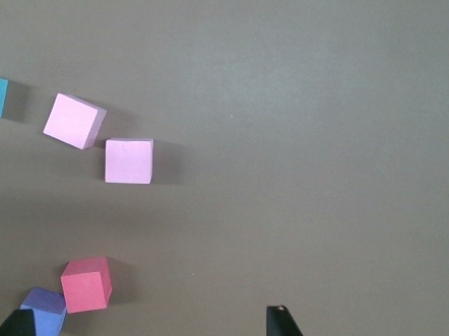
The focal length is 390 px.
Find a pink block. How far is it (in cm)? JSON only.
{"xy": [75, 121], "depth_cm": 53.4}
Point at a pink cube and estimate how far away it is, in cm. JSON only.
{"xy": [86, 283], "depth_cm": 57.2}
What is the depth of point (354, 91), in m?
0.581
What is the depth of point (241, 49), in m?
0.576
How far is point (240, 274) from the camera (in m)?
0.629
